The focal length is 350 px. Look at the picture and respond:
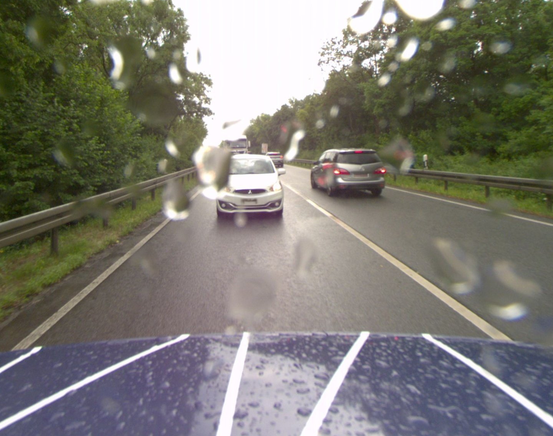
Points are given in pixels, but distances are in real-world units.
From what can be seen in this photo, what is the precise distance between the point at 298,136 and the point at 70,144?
163 ft

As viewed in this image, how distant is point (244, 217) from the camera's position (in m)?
9.04

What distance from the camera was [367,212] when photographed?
991 centimetres

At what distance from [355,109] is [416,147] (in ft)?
48.0

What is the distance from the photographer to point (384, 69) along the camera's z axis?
71.8 ft

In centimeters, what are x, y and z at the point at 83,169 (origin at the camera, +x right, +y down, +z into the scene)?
(-465, -115, 793)

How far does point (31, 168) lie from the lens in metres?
7.00

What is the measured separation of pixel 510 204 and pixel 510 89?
36.6 feet

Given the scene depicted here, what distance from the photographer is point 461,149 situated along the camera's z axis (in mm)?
17702

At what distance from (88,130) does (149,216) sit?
3.53m

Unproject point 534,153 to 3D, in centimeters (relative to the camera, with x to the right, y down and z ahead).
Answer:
(1000, -262, 1437)

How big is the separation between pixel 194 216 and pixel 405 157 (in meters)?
13.5

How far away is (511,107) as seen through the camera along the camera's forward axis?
15443 mm

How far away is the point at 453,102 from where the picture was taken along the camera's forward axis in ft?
61.8

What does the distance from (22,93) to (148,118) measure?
78.5 ft

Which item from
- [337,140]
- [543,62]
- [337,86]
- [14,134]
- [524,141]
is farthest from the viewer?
[337,140]

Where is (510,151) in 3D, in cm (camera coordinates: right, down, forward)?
(913, -273, 1439)

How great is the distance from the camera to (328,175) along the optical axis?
11.8m

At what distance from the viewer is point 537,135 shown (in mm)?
14453

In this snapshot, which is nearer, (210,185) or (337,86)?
(210,185)

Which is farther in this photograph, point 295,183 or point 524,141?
point 295,183

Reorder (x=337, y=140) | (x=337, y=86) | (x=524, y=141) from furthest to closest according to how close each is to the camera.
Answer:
(x=337, y=140)
(x=337, y=86)
(x=524, y=141)

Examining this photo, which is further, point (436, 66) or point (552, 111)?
point (436, 66)
